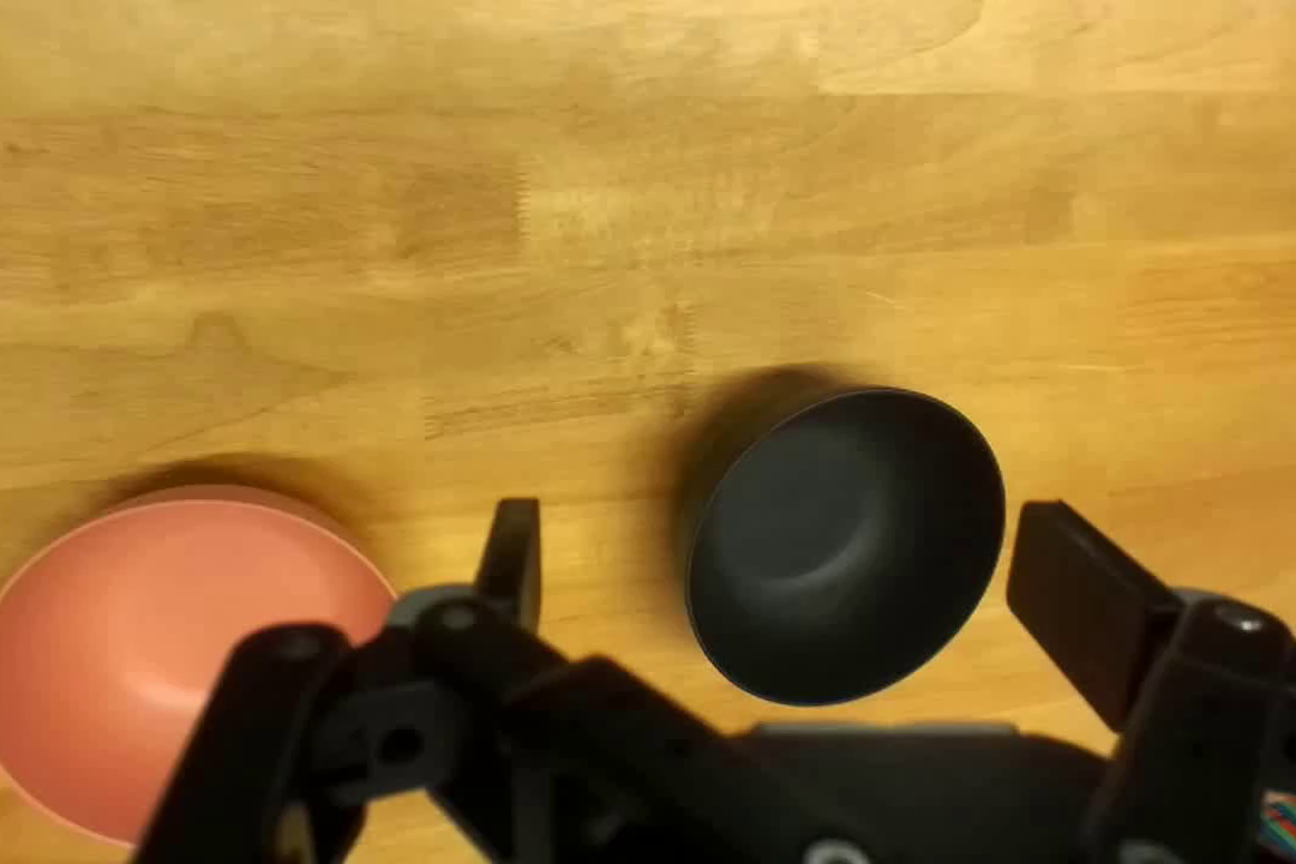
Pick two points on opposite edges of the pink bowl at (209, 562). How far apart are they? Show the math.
True span ~ 17.0 cm
Opposite edges: (2, 768), (307, 508)
Apparent span = sqrt((307 - 2)**2 + (768 - 508)**2) = 401 px
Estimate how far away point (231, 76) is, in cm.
35.3
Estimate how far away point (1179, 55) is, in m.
0.461
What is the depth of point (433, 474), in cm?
43.2
